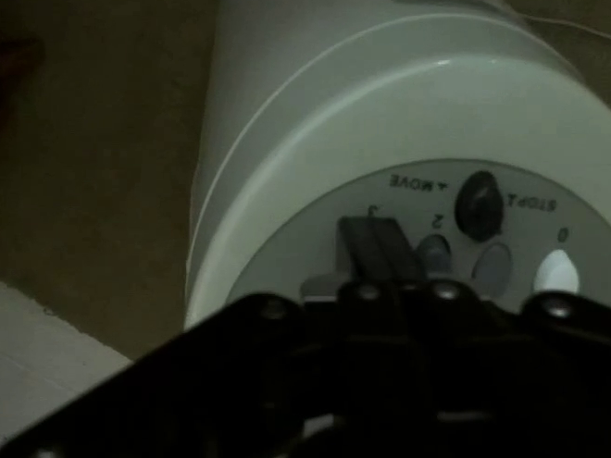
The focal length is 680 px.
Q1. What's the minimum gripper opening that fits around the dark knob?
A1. 1.3 cm

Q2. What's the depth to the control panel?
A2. 17.6 cm

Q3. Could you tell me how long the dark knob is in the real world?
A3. 1.9 cm

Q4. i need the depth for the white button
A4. 18.4 cm

